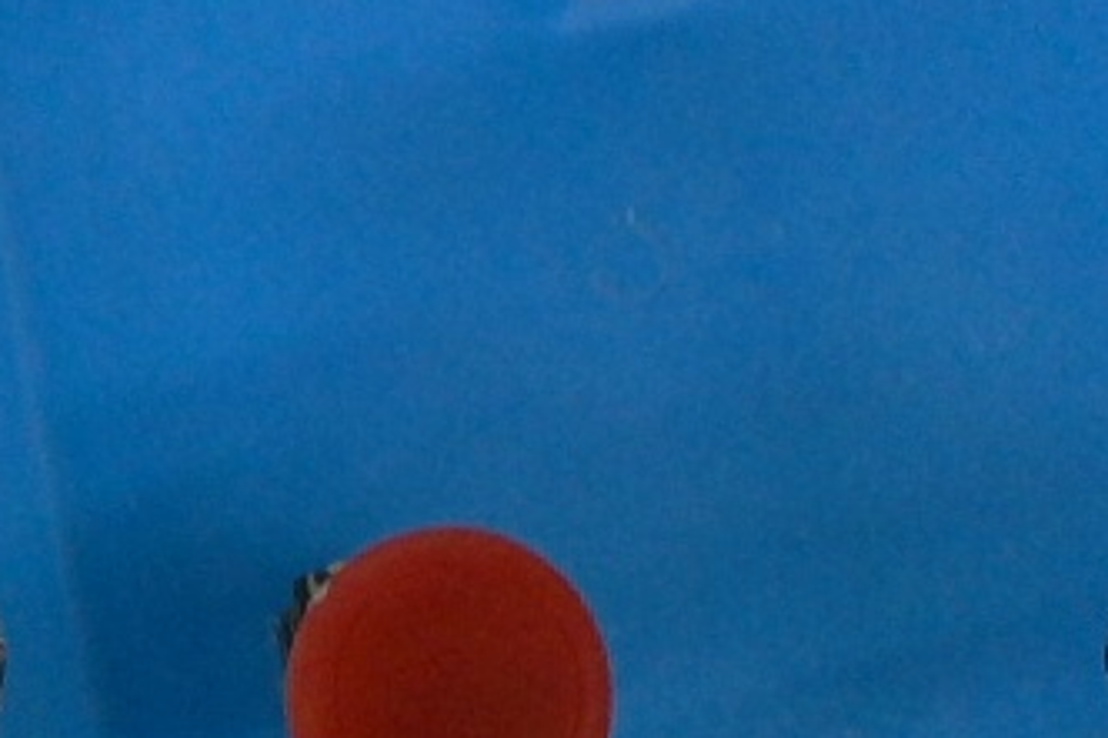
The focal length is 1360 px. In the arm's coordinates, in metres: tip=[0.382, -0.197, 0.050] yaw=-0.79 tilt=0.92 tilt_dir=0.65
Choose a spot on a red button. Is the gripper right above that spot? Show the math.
Red button: at (445, 669)
Going straight down, the gripper lands at: (443, 718)
Gap right in the picture ≈ 0.000 m
Gap up in the picture ≈ 0.006 m
Picture right, in the arm's axes = (cos(yaw), sin(yaw)) = (cos(-0.79), sin(-0.79)) = (0.704, -0.710)
Picture up, in the arm's axes = (-sin(yaw), cos(yaw)) = (0.710, 0.704)
Move = gap right * picture right + gap up * picture up = 0.000 * (0.704, -0.710) + 0.006 * (0.710, 0.704) = (0.004, 0.004) m
New position = tip + move = (0.382, -0.197) + (0.004, 0.004) = (0.386, -0.193) m
Distance to move = sqrt(0.004^2 + 0.004^2) = 0.006 m
Lined up (within 0.02 m)? 0.006 < 0.02, so yes
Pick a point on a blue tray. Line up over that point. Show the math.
Blue tray: at (922, 262)
Going straight down, the gripper lands at: (443, 718)
Gap right in the picture ≈ 0.110 m
Gap up in the picture ≈ 0.092 m
Picture right, in the arm's axes = (cos(yaw), sin(yaw)) = (cos(-0.79), sin(-0.79)) = (0.704, -0.710)
Picture up, in the arm's axes = (-sin(yaw), cos(yaw)) = (0.710, 0.704)
Move = gap right * picture right + gap up * picture up = 0.110 * (0.704, -0.710) + 0.092 * (0.710, 0.704) = (0.143, -0.013) m
New position = tip + move = (0.382, -0.197) + (0.143, -0.013) = (0.525, -0.210) m
Distance to move = sqrt(0.143^2 + (-0.013)^2) = 0.144 m
Lined up before moving (within 0.02 m)? 0.144 >= 0.02, so no
